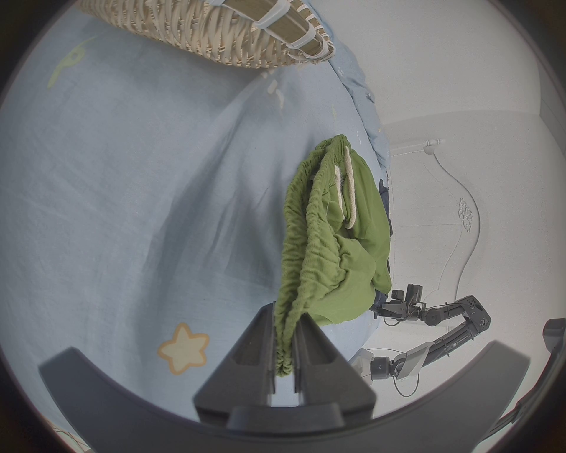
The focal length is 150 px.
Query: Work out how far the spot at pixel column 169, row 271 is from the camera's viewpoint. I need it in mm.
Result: 71 millimeters
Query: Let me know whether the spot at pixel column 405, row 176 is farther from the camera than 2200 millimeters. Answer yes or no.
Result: no
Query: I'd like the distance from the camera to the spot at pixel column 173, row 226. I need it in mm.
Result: 75 millimeters
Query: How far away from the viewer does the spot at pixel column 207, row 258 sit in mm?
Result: 90 millimeters
